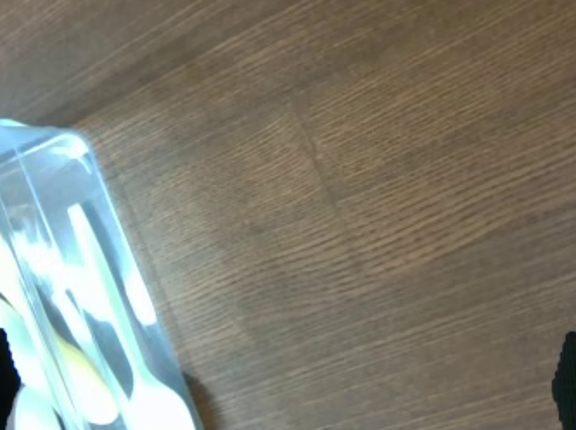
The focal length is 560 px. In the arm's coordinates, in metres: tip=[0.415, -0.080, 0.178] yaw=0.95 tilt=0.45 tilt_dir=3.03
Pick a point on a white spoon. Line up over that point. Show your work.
White spoon: at (156, 411)
Going straight down, the gripper lands at: (372, 210)
Gap right in the picture ≈ -0.112 m
Gap up in the picture ≈ -0.113 m
Picture right, in the arm's axes = (cos(yaw), sin(yaw)) = (cos(0.95), sin(0.95)) = (0.582, 0.813)
Picture up, in the arm's axes = (-sin(yaw), cos(yaw)) = (-0.813, 0.582)
Move = gap right · picture right + gap up · picture up = -0.112 · (0.582, 0.813) + (-0.113) · (-0.813, 0.582) = (0.027, -0.157) m
Target = tip + move = (0.415, -0.080) + (0.027, -0.157) = (0.442, -0.237) m
Length of the move = √(0.027² + (-0.157)²) = 0.159 m
Already lined up (within 0.02 m)? 0.159 ≥ 0.02, so no
